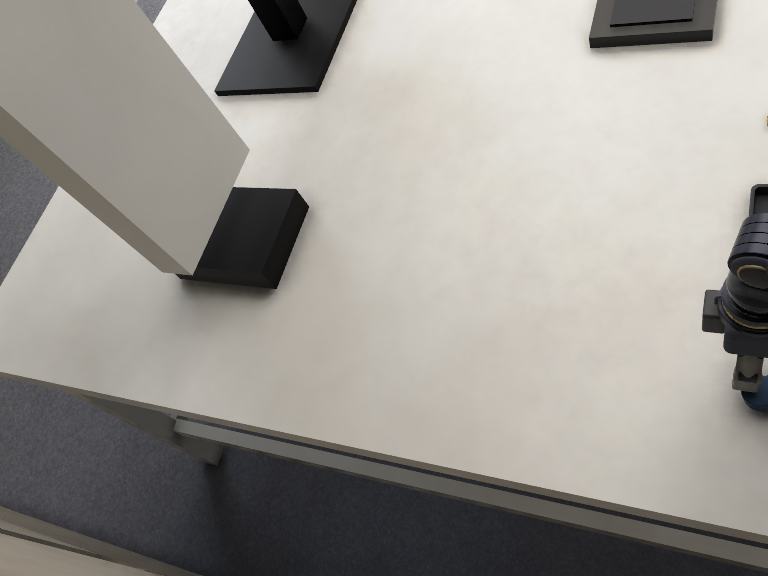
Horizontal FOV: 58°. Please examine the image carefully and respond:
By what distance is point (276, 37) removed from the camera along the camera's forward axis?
4.619 feet

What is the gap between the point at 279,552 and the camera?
1681 millimetres

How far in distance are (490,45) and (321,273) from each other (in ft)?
1.657

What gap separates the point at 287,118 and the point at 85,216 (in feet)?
1.480

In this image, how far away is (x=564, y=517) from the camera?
1285 millimetres

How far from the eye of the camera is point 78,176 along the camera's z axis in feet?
2.805

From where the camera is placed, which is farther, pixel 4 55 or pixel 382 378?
pixel 382 378

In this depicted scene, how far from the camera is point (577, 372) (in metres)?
0.869

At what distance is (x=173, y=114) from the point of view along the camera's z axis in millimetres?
984

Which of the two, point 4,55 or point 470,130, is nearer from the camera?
point 4,55

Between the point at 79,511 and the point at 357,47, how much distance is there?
1481mm

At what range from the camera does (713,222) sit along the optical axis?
0.905 metres

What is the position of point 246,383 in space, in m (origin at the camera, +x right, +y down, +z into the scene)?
(-0.205, 0.143, 1.039)

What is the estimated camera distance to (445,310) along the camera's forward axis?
981mm

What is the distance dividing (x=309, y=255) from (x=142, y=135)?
315 millimetres

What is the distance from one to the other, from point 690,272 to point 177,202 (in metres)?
0.706

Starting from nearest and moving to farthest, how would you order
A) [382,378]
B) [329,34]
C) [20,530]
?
[382,378]
[20,530]
[329,34]

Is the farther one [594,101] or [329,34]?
[329,34]

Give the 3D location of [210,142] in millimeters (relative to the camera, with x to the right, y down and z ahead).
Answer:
(-264, -221, 1058)

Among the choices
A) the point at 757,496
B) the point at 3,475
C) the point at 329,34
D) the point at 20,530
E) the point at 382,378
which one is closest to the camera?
the point at 757,496

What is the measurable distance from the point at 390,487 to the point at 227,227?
2.695 feet

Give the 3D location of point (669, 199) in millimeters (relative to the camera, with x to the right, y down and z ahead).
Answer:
(387, -120, 943)

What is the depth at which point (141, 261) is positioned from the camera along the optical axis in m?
1.254
